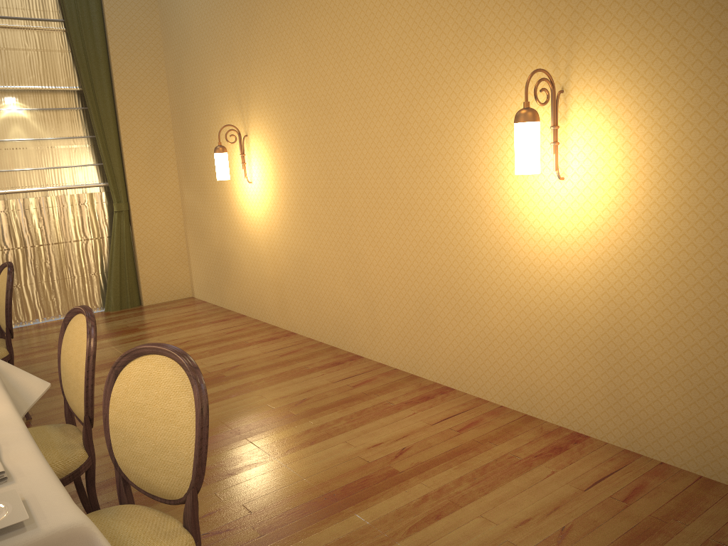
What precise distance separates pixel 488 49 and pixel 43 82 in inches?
189

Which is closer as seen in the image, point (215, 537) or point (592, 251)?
point (215, 537)

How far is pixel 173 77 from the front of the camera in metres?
6.59

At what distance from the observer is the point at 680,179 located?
259cm

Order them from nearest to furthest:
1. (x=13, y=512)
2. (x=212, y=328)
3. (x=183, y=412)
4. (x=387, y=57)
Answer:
(x=13, y=512)
(x=183, y=412)
(x=387, y=57)
(x=212, y=328)

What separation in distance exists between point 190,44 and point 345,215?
2864 mm

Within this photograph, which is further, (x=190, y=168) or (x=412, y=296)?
(x=190, y=168)

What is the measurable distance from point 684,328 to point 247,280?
13.5 ft

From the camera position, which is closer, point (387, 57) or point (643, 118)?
point (643, 118)

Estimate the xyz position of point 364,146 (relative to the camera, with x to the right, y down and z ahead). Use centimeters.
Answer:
(0, -85, 422)

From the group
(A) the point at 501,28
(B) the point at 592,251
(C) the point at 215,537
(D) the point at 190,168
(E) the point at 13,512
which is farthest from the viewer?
(D) the point at 190,168

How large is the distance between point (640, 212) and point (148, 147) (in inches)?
212

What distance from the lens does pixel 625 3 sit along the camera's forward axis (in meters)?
2.66

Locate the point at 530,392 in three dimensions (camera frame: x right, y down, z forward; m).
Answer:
(0.90, 0.65, 3.42)

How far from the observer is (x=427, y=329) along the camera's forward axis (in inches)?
158

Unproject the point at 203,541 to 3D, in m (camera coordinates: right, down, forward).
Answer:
(-0.63, 1.06, 2.49)

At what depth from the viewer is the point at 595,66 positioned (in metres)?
2.81

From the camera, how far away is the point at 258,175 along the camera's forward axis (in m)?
5.47

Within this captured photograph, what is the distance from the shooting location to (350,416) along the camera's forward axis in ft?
11.8

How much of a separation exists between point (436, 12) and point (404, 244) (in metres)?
1.39

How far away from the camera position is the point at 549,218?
10.3 feet

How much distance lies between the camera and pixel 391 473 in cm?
293

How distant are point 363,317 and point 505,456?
1.77 meters
